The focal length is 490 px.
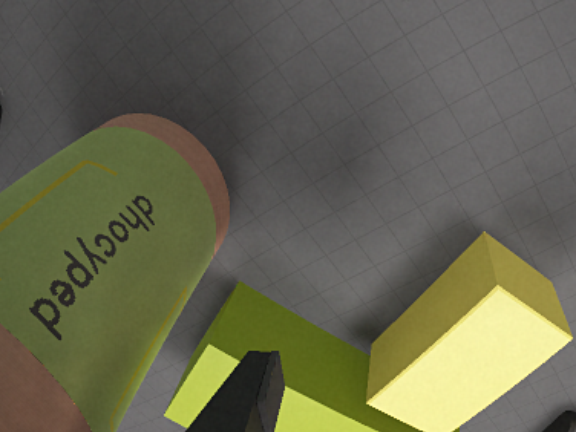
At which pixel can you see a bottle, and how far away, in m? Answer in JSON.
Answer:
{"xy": [5, 368], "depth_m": 0.075}

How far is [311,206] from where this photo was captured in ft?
0.552

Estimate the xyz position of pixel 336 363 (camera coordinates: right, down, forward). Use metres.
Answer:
(0.018, 0.057, 0.182)

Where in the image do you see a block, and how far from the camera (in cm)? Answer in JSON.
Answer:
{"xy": [317, 408], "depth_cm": 16.4}

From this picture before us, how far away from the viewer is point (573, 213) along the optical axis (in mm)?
147

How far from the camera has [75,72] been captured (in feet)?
0.539

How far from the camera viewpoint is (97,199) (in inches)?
4.63

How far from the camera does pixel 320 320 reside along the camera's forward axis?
19.2 centimetres

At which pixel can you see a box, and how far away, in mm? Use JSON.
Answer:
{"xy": [466, 340], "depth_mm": 140}

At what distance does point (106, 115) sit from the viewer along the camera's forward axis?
170 mm

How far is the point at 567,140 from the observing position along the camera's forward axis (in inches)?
5.35

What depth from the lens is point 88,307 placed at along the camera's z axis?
9.8 centimetres
